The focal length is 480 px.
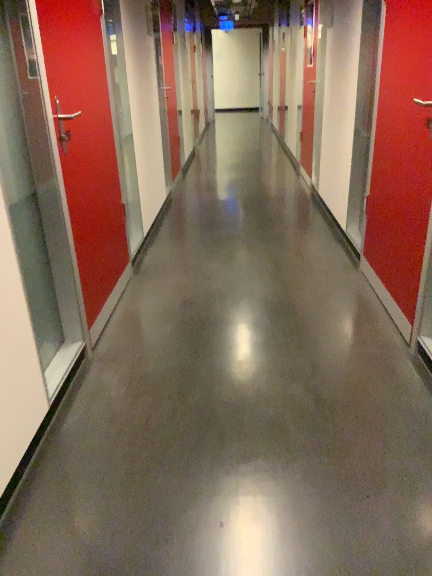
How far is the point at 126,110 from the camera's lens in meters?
3.19

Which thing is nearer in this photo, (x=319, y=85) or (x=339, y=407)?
(x=339, y=407)

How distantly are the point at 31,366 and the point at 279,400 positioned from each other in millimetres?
943

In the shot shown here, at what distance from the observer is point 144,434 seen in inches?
69.6

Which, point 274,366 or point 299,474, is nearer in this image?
point 299,474

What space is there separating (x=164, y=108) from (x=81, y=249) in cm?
284

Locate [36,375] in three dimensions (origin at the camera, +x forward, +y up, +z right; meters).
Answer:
(1.65, -0.32, -0.61)

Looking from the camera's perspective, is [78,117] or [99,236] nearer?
[78,117]

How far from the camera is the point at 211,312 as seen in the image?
8.64 feet

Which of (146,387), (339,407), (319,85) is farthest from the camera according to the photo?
(319,85)

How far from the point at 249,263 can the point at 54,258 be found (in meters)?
1.54

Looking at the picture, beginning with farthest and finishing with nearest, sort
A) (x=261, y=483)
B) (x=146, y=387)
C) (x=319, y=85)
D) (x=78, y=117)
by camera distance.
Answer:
(x=319, y=85) > (x=78, y=117) > (x=146, y=387) > (x=261, y=483)

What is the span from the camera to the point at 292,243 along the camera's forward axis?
11.9ft

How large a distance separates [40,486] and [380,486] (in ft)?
3.55

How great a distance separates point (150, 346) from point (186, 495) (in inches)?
36.8

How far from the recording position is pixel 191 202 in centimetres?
478

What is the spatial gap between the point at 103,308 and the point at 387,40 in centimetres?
200

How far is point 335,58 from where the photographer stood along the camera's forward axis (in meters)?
3.73

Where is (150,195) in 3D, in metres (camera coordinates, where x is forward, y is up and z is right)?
(4.08, 0.73, -0.54)

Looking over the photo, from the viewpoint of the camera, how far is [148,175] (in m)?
3.98

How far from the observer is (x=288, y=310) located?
2629 mm

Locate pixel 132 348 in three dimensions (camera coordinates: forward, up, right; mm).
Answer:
(2326, -324, -397)

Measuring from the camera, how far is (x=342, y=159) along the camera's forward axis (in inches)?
144
